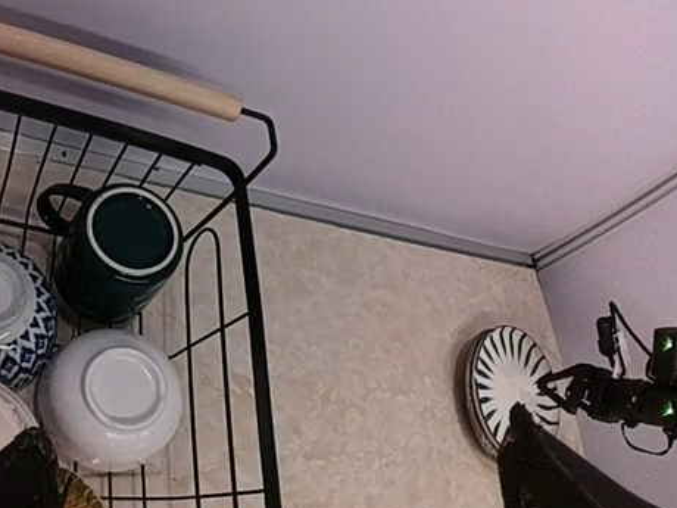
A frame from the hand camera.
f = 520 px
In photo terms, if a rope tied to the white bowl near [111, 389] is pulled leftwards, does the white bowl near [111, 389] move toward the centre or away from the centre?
away from the centre
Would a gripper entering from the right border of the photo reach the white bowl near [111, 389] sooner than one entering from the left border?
no
